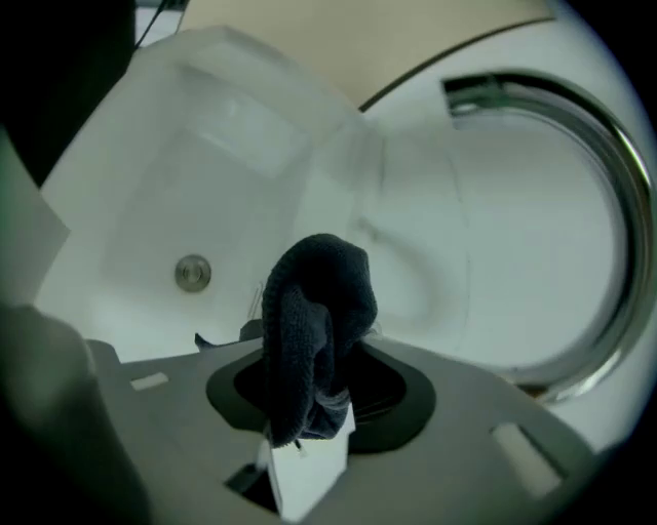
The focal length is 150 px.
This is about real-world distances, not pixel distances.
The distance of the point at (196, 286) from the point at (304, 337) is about 273 mm.
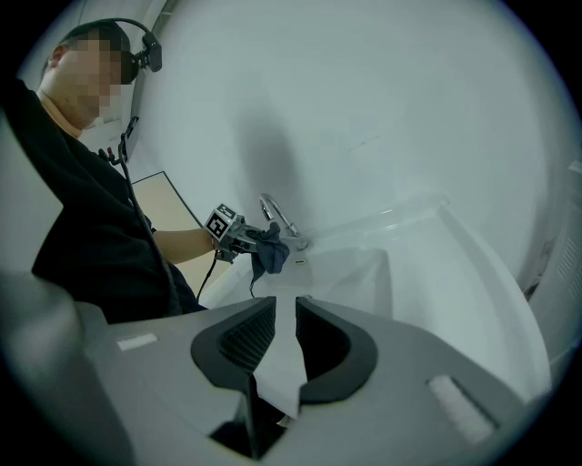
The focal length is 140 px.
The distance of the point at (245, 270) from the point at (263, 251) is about 396 mm.
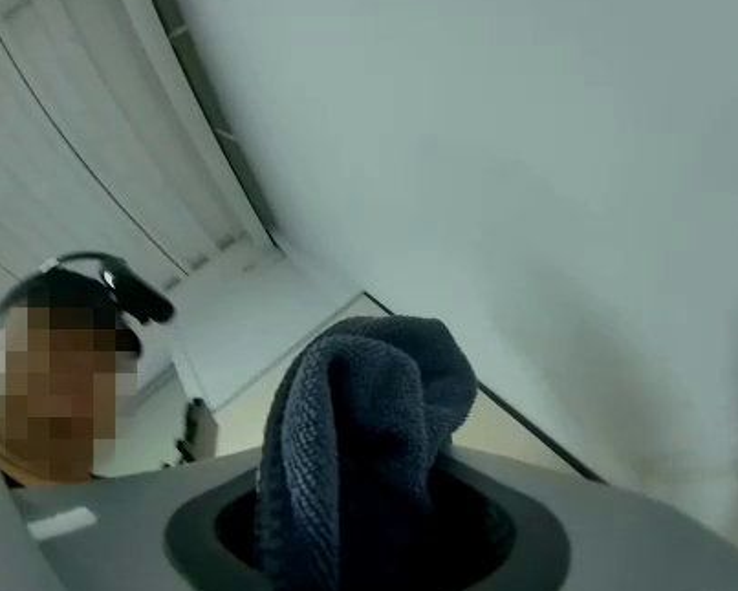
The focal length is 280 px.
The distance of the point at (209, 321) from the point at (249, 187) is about 986 mm.
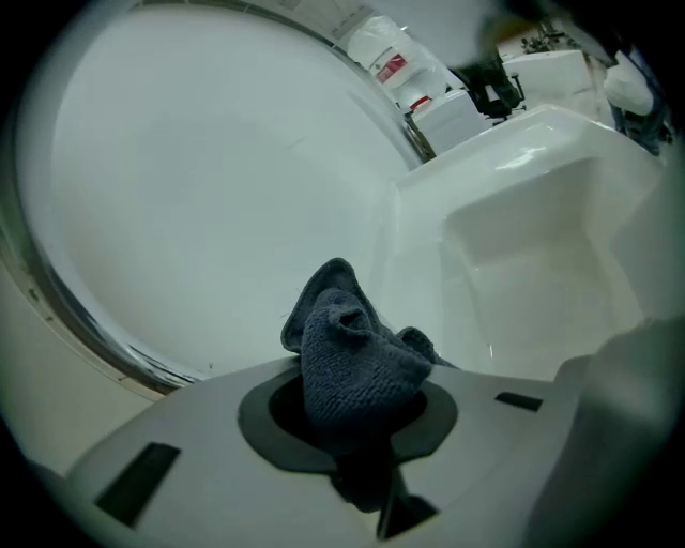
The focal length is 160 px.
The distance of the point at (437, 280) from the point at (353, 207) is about 191 mm.
